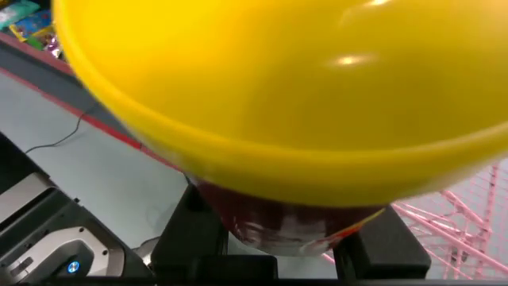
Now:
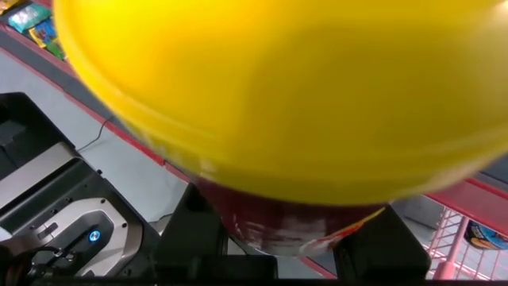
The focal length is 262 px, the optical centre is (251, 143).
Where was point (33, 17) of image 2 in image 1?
[12, 17]
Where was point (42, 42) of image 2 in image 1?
[22, 37]
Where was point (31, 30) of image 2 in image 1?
[11, 26]
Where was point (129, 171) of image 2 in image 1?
[106, 160]
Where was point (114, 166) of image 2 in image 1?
[91, 156]
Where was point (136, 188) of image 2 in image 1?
[113, 174]
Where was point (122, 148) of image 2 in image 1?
[99, 140]
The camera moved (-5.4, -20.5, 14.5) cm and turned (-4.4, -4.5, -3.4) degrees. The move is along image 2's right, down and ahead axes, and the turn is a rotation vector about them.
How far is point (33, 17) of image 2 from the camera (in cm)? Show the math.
In image 1: (12, 17)
Lens distortion: small
With the camera's turn undone = (12, 17) rotated by (4.4, 4.5, 3.4) degrees = (47, -13)
Parallax in y = -13 - 17 = -30 px
Pixels from centre = -13 - 143 = -156 px
Depth = (focal length · move down - pixels from centre · move ahead) / parallax = (262 · (-20.5) - (-156) · 14.5) / (-30) = (-5371 - (-2262)) / (-30) = -3109 / (-30) = 103.6 cm
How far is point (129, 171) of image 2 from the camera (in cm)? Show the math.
In image 1: (106, 160)
Lens distortion: small
With the camera's turn undone = (106, 160) rotated by (4.4, 4.5, 3.4) degrees = (132, 132)
Parallax in y = 132 - 171 = -39 px
Pixels from centre = 132 - 143 = -11 px
Depth = (focal length · move down - pixels from centre · move ahead) / parallax = (262 · (-20.5) - (-11) · 14.5) / (-39) = (-5371 - (-159.5)) / (-39) = -5211.5 / (-39) = 133.6 cm
